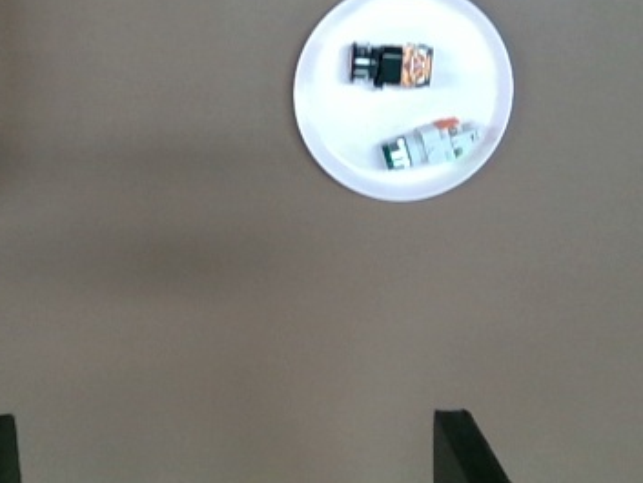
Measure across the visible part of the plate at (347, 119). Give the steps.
True size ~ 18.6 cm
Edge pixels: (294, 91), (512, 91)
Size in the image = 512 - 294 = 218 px
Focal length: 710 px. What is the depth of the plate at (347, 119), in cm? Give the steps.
Distance = focal length * true size / size in the image = 710 * 18.6 / 218 = 60.6 cm
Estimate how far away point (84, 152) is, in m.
0.64
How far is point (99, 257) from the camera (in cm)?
65.8
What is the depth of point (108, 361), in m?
0.68
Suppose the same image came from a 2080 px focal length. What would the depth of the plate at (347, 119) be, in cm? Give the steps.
Distance = focal length * true size / size in the image = 2080 * 18.6 / 218 = 177.5 cm
